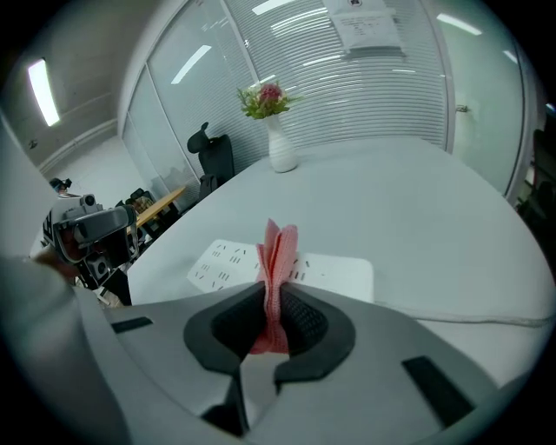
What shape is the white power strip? It is a flat rectangle with rounded corners.
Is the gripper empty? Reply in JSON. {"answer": "no"}
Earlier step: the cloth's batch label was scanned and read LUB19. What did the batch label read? LUB19
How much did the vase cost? I can't tell the vase's price from a photo.
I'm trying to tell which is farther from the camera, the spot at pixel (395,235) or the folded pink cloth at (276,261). The spot at pixel (395,235)
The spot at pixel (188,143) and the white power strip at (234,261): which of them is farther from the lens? The spot at pixel (188,143)
